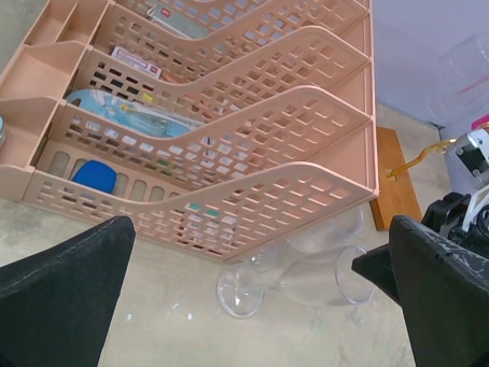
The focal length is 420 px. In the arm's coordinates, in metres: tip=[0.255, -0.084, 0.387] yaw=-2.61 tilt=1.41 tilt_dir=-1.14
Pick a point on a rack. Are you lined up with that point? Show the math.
Rack: at (276, 81)
Spot straight below the gripper: (59, 341)
Offset right in the picture ≈ 0.132 m
Offset up in the picture ≈ 0.269 m
Picture right, in the arm's axes = (cos(yaw), sin(yaw)) = (cos(-2.61), sin(-2.61)) = (-0.862, -0.507)
Picture up, in the arm's axes = (-sin(yaw), cos(yaw)) = (0.507, -0.862)
Move = offset right * picture right + offset up * picture up = 0.132 * (-0.862, -0.507) + 0.269 * (0.507, -0.862) = (0.023, -0.299) m
New position = tip + move = (0.255, -0.084) + (0.023, -0.299) = (0.278, -0.383) m
Distance to move = sqrt(0.023^2 + (-0.299)^2) = 0.300 m
Lined up (within 0.02 m)? 0.300 >= 0.02, so no
